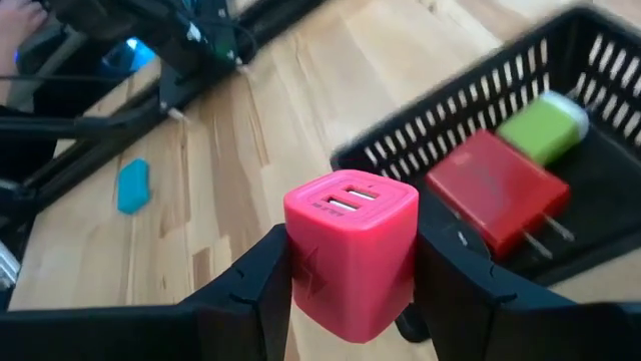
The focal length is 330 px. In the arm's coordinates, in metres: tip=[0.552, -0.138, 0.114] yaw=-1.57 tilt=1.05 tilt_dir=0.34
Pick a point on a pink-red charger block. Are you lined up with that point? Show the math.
Pink-red charger block: pixel (350, 246)
Where the gripper would land if it went straight down: (359, 237)
Gap right in the picture ≈ 0.008 m (measured parallel to the ground, though from here the point appears left of the landing spot)
Gap up in the picture ≈ -0.014 m
Picture right, in the arm's axes = (cos(yaw), sin(yaw)) = (cos(-1.57), sin(-1.57)) = (0.001, -1.000)
Picture up, in the arm's axes = (-sin(yaw), cos(yaw)) = (1.000, 0.001)
Move = gap right · picture right + gap up · picture up = 0.008 · (0.001, -1.000) + (-0.014) · (1.000, 0.001) = (-0.014, -0.008) m
Target = tip + move = (0.552, -0.138) + (-0.014, -0.008) = (0.538, -0.146) m
Length of the move = √((-0.014)² + (-0.008)²) = 0.016 m
Lined up (within 0.02 m)? 0.016 < 0.02, so yes
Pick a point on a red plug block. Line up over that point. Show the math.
Red plug block: pixel (493, 191)
Where the gripper would land if it went straight down: (359, 237)
Gap right in the picture ≈ 0.045 m
Gap up in the picture ≈ 0.045 m
Picture right, in the arm's axes = (cos(yaw), sin(yaw)) = (cos(-1.57), sin(-1.57)) = (0.001, -1.000)
Picture up, in the arm's axes = (-sin(yaw), cos(yaw)) = (1.000, 0.001)
Move = gap right · picture right + gap up · picture up = 0.045 · (0.001, -1.000) + 0.045 · (1.000, 0.001) = (0.045, -0.045) m
Target = tip + move = (0.552, -0.138) + (0.045, -0.045) = (0.597, -0.183) m
Length of the move = √(0.045² + (-0.045)²) = 0.064 m
Lined up to begin with (within 0.02 m)? 0.064 ≥ 0.02, so no
